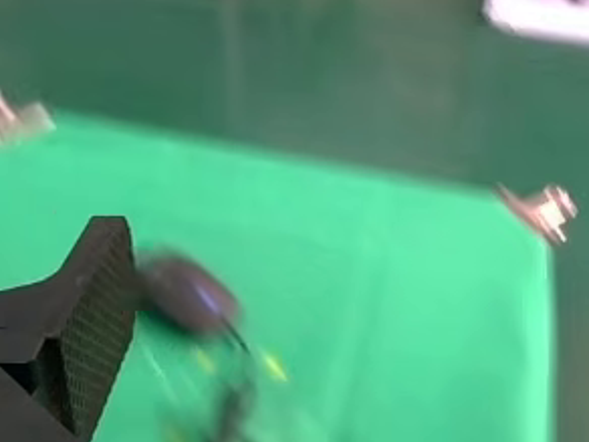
### Not the pixel distance, the real one: how far is the mouse at (188, 291) from point (396, 299)?
roughly 173 millimeters

### What is the distance between the camera and the mouse at (188, 291)?
roughly 716 millimeters

### What's the spatial distance between point (259, 273) and point (398, 336)?
roughly 133 millimeters

### the depth at point (259, 273)?
roughly 760 millimeters

